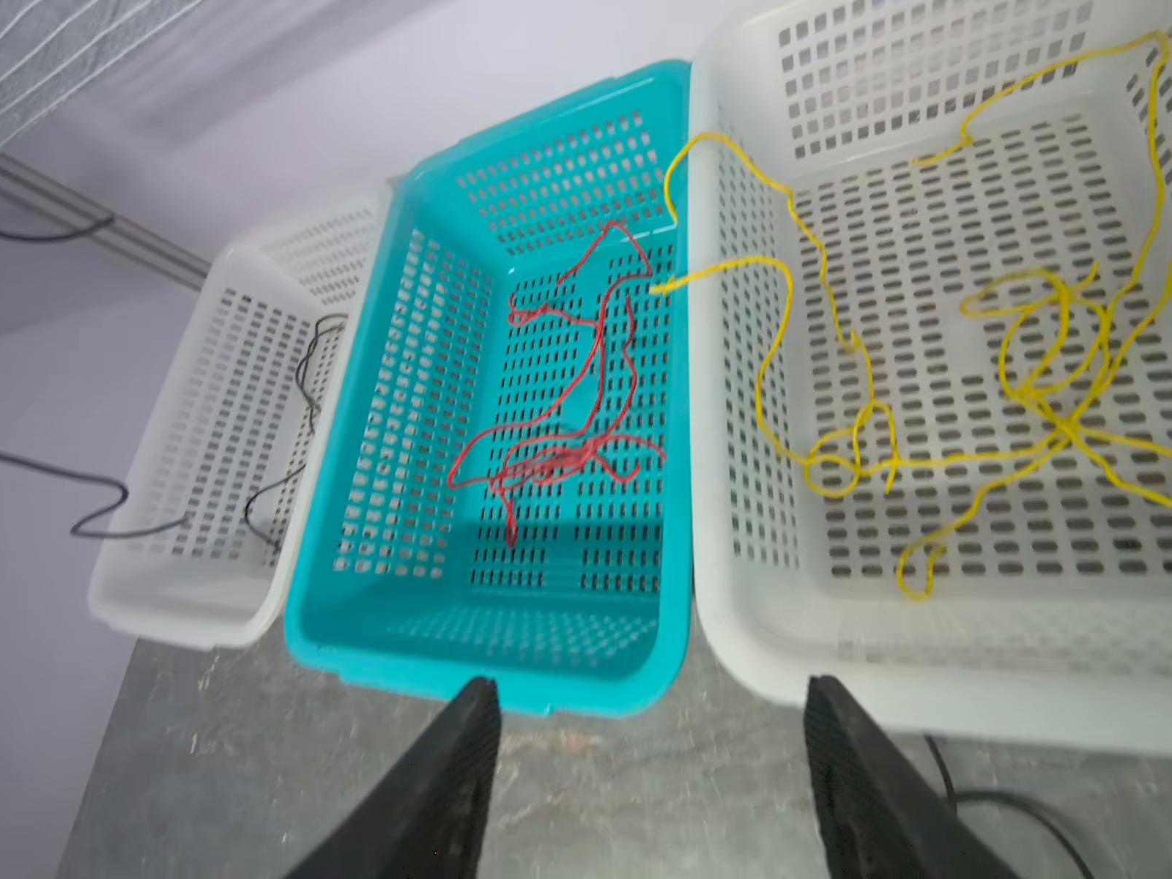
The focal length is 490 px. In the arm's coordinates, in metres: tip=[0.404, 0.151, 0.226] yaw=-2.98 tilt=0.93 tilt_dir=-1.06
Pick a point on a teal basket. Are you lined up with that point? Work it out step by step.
Teal basket: at (420, 606)
Spot straight below the gripper: (763, 669)
Gap right in the picture ≈ -0.252 m
Gap up in the picture ≈ 0.031 m
Picture right, in the arm's axes = (cos(yaw), sin(yaw)) = (cos(-2.98), sin(-2.98)) = (-0.987, -0.161)
Picture up, in the arm's axes = (-sin(yaw), cos(yaw)) = (0.161, -0.987)
Move = gap right × picture right + gap up × picture up = -0.252 × (-0.987, -0.161) + 0.031 × (0.161, -0.987) = (0.254, 0.010) m
Goal = tip + move = (0.404, 0.151) + (0.254, 0.010) = (0.658, 0.161) m
Distance to move = √(0.254² + 0.010²) = 0.254 m
Lined up (within 0.02 m)? 0.254 ≥ 0.02, so no
